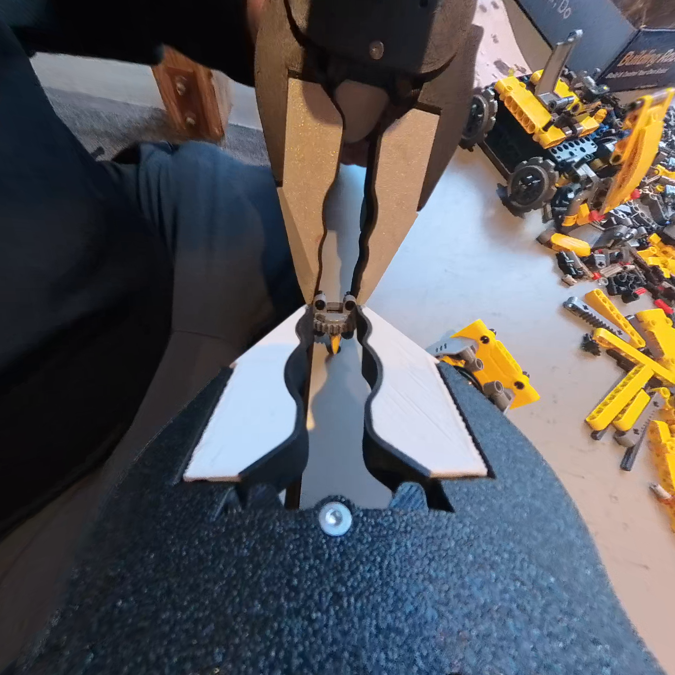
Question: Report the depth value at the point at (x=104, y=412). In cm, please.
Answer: 19.3

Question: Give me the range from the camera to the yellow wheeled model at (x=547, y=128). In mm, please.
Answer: 228

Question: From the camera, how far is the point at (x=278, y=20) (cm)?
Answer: 10.9

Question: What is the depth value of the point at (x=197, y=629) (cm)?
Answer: 4.0

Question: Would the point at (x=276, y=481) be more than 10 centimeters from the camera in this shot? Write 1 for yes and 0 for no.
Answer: 0

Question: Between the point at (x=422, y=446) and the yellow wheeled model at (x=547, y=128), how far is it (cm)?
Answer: 29.2

